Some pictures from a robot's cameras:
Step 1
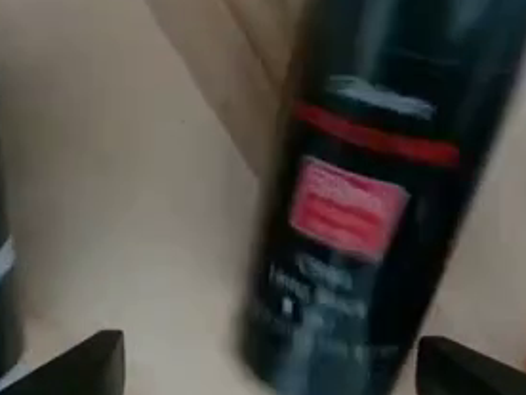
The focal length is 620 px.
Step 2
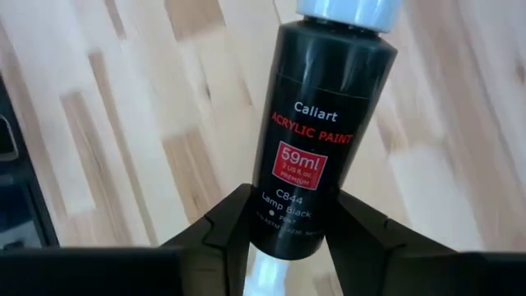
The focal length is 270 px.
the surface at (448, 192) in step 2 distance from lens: 8 inches
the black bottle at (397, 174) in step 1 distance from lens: 4 inches
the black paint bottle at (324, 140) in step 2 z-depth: 3 inches
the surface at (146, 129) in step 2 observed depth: 9 inches
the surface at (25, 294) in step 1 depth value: 5 inches
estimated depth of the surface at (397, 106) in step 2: 8 inches
